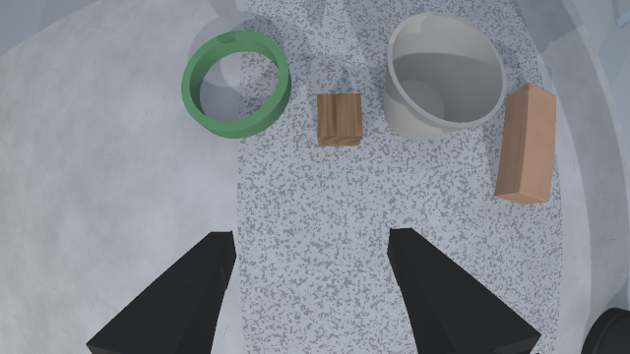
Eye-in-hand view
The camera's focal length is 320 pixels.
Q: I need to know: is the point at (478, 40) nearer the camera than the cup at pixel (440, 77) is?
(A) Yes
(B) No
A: (A) Yes
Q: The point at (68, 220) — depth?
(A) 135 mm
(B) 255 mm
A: (B) 255 mm
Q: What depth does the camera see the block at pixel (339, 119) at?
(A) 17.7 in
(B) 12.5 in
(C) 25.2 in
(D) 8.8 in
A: (D) 8.8 in
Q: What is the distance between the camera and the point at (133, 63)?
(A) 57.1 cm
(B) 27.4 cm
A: (B) 27.4 cm
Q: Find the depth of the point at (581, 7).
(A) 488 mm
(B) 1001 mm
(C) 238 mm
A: (B) 1001 mm
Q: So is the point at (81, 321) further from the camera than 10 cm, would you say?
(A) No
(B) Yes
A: (B) Yes
